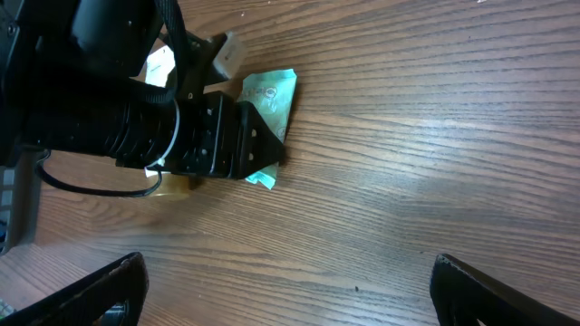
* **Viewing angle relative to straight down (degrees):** 25
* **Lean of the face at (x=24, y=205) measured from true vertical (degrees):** 18
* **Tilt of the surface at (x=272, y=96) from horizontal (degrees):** 12
